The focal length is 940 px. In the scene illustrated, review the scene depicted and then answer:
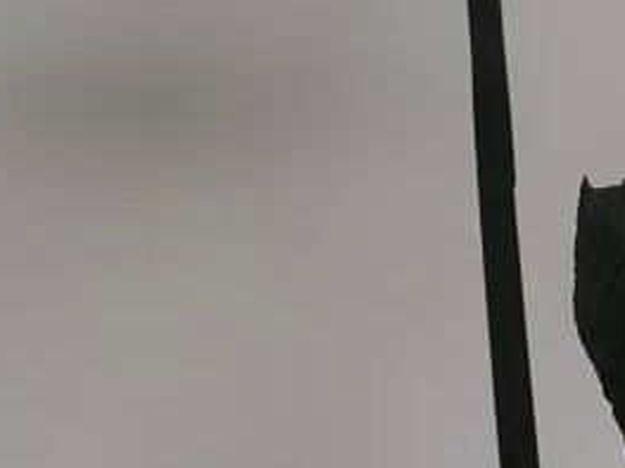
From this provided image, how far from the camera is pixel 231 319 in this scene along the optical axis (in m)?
0.441

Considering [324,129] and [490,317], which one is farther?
[324,129]

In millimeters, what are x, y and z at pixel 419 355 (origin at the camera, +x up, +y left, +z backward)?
(-55, -49, -437)

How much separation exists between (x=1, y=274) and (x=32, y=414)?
0.225ft

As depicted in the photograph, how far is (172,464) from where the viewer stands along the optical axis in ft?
1.372

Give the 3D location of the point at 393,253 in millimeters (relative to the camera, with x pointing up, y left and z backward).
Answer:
(-9, -39, -455)

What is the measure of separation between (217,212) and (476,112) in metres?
0.143

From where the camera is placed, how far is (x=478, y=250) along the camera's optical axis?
0.456 m

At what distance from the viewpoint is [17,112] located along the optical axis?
475 millimetres

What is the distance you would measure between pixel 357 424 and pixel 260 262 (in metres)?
0.088

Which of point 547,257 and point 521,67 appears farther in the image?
point 521,67

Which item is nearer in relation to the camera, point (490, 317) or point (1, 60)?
point (490, 317)

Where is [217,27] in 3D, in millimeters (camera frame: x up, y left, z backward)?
(111, 51, -496)

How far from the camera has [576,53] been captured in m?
0.496

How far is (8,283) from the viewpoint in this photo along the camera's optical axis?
1.457 feet

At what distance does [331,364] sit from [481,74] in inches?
6.84

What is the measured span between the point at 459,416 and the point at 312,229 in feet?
0.365

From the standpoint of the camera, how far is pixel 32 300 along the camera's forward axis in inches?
17.39

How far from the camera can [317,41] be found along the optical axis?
0.494 m

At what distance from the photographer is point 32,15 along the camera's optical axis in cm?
49.6

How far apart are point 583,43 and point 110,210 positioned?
0.870ft
